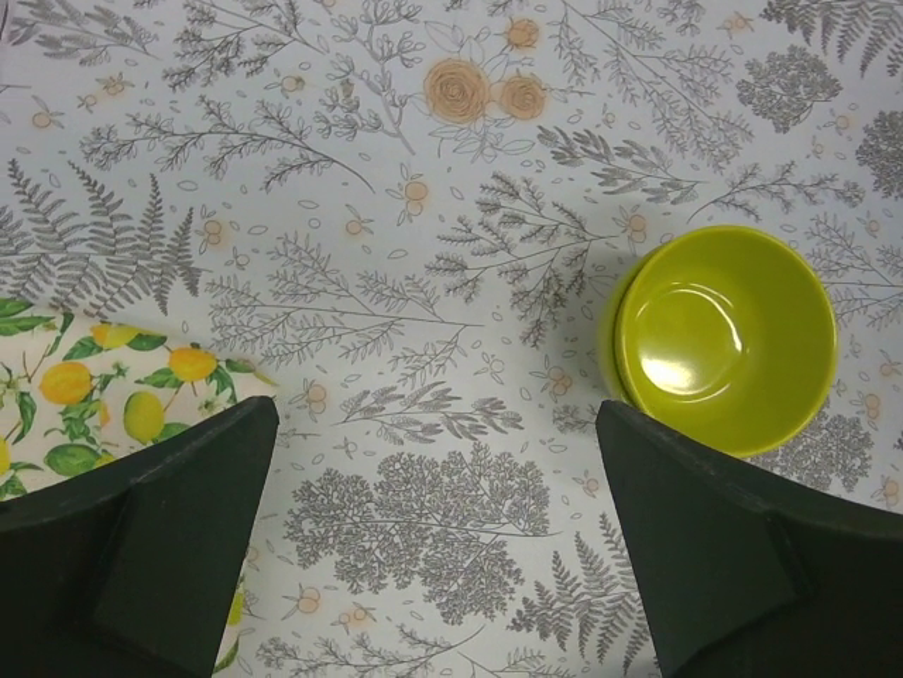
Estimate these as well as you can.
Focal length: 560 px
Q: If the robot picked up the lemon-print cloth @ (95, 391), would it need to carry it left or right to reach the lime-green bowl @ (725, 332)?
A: Right.
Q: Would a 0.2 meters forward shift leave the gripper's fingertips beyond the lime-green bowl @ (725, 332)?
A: Yes.
